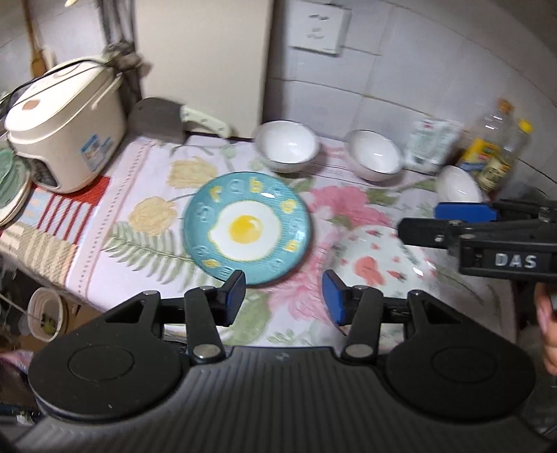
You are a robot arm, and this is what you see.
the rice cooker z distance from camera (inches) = 12.3
